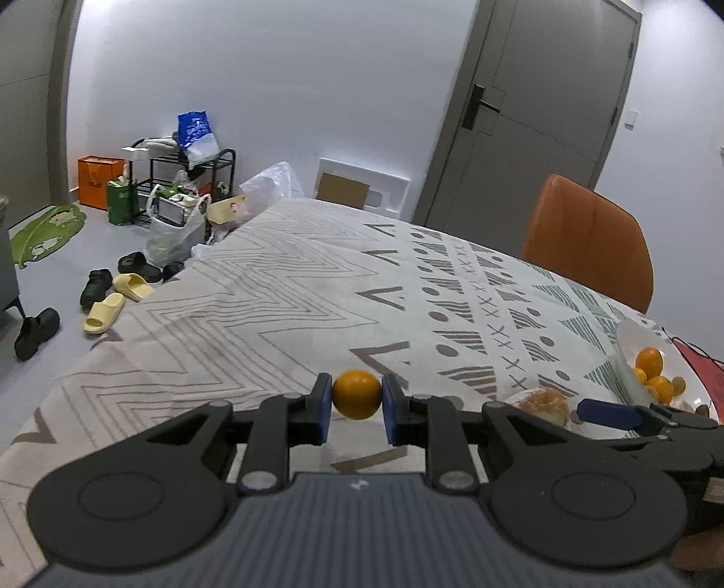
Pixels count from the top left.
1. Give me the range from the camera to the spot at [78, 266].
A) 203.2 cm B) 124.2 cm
B
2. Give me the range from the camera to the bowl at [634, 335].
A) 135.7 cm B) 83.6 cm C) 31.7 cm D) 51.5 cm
C
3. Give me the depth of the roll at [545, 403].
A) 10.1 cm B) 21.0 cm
B
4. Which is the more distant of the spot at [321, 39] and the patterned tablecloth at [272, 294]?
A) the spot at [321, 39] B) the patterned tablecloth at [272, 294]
A
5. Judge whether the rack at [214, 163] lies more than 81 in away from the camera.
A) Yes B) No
B
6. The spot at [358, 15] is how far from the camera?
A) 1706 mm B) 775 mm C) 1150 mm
C
